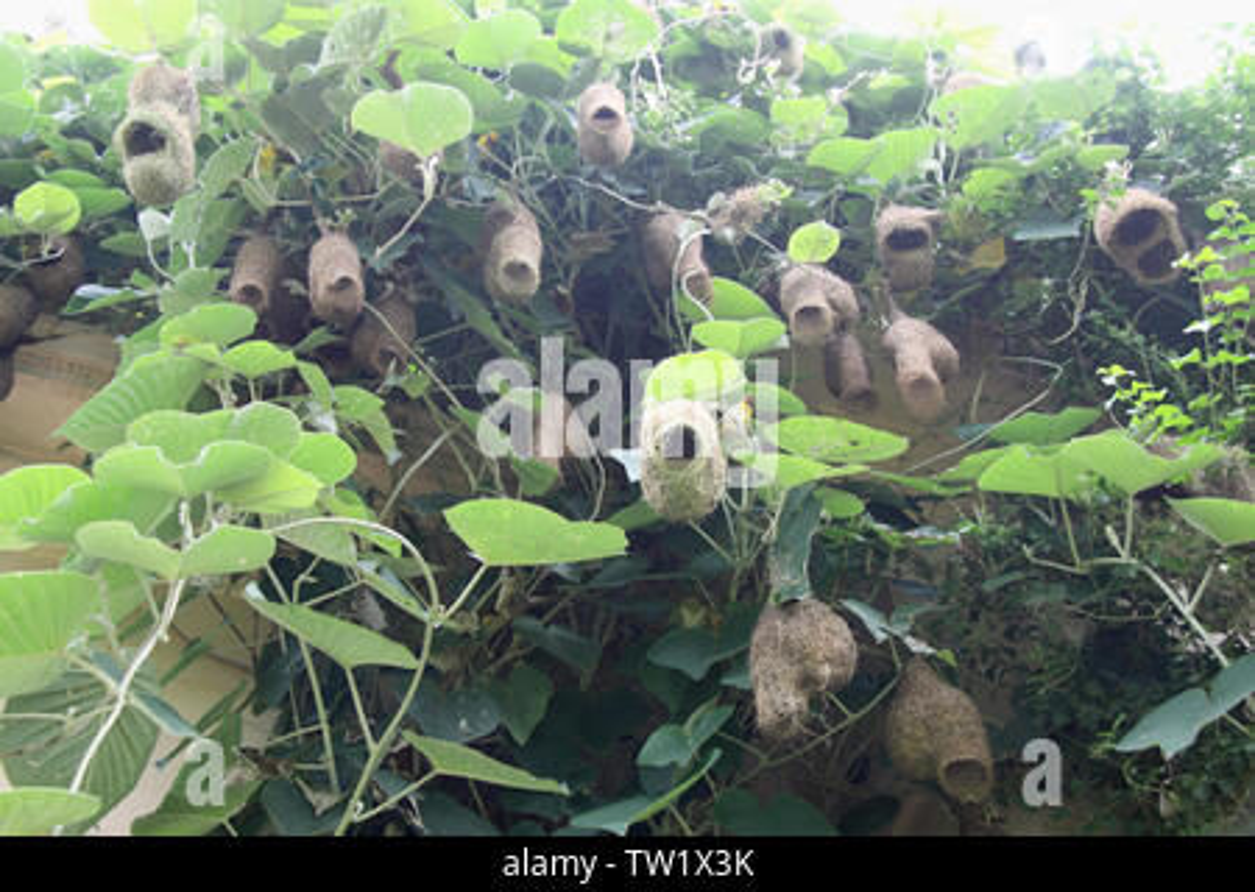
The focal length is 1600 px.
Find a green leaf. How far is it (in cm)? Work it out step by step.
Pixel: (531, 533)
Edge pixels: (444, 517), (626, 547)
Size in pixels = √((626 - 444)² + (547 - 517)²) = 184 px
True size ≈ 22.1 cm
Depth = focal length · true size / size in pixels = 1600 · 22.1 / 184 = 192.2 cm
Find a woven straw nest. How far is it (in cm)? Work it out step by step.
Pixel: (799, 662)
Edge pixels: (768, 737), (821, 603)
Size in pixels = √((821 - 768)² + (737 - 603)²) = 144 px
True size ≈ 18.1 cm
Depth = focal length · true size / size in pixels = 1600 · 18.1 / 144 = 201.1 cm
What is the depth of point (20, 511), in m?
1.853
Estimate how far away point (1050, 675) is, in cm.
221.8
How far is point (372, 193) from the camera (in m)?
2.543
